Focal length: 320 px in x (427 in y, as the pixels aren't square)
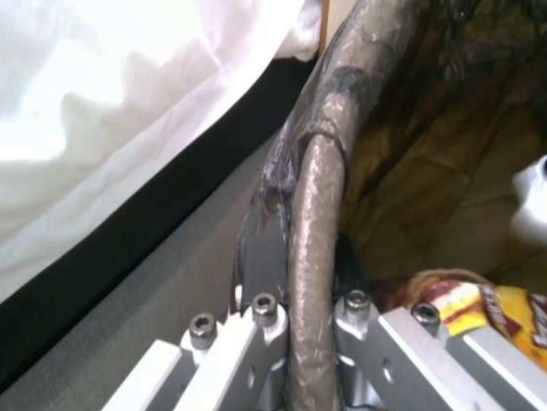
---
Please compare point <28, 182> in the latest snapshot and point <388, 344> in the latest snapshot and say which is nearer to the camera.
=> point <388, 344> in the latest snapshot
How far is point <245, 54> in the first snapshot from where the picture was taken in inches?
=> ~13.4 inches
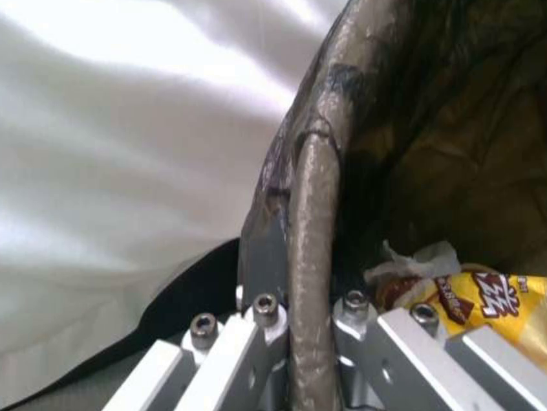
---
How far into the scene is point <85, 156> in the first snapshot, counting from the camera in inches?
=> ~10.0 inches
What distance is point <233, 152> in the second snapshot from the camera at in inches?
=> ~8.4 inches
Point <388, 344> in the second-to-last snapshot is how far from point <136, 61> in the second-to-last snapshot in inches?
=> ~10.0 inches
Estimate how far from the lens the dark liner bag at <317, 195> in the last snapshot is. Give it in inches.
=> ~4.0 inches
